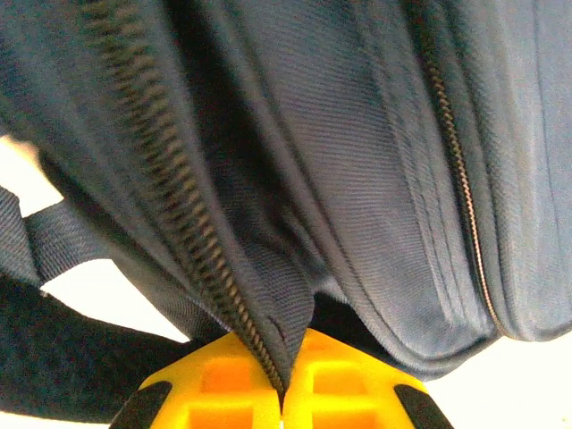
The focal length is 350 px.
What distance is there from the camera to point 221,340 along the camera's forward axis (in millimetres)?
80

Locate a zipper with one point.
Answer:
(179, 205)

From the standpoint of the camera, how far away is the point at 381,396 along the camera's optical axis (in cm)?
5.9

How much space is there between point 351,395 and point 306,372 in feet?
0.03

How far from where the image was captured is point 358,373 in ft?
0.23

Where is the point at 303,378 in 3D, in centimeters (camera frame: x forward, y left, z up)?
(6.5, -0.4, -3.0)

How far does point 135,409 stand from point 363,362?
1.68 inches

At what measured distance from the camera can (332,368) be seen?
2.78 inches

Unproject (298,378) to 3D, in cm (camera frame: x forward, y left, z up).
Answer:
(6.5, -0.4, -3.0)

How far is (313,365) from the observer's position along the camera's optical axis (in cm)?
7.0

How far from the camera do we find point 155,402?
5.7 cm

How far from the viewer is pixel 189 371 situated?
0.07m

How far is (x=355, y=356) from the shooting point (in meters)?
0.07
